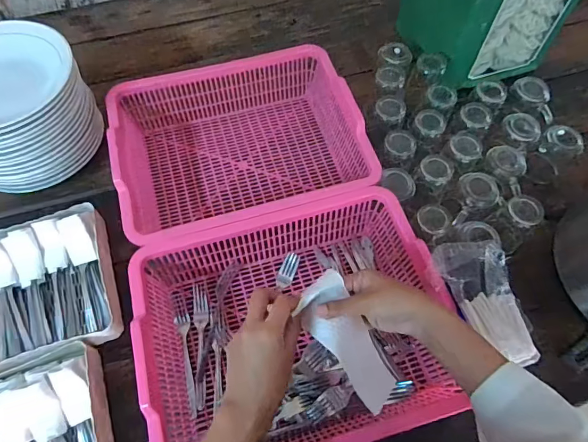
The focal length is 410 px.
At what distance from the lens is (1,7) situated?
93.2 cm

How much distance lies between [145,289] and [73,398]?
0.526ft

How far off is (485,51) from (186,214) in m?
0.62

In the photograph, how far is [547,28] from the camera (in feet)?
2.47

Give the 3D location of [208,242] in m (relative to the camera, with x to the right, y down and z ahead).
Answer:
(-0.130, 0.032, 0.627)

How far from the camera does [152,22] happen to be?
93.4 cm

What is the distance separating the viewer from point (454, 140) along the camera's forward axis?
68.1cm

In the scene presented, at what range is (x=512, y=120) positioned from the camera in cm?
70.6

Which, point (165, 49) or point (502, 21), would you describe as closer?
point (502, 21)

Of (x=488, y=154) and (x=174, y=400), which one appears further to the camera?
(x=488, y=154)

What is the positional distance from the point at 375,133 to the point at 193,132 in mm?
342

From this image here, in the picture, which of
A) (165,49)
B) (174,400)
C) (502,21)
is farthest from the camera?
(165,49)

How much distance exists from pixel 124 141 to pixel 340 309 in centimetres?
44.7

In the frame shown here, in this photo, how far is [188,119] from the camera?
779 mm

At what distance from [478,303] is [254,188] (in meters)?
0.40

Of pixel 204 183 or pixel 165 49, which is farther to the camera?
pixel 165 49

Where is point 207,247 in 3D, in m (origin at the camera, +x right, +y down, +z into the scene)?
(-0.132, 0.040, 0.627)

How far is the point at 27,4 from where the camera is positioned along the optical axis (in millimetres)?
944

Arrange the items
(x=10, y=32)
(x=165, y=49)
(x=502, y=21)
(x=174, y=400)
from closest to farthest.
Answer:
(x=174, y=400) < (x=10, y=32) < (x=502, y=21) < (x=165, y=49)

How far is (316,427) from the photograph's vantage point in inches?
21.58

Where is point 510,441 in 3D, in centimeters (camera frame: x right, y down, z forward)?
(19.5, 19.9, 38.0)

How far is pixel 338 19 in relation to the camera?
2.997 feet

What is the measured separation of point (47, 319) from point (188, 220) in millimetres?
251
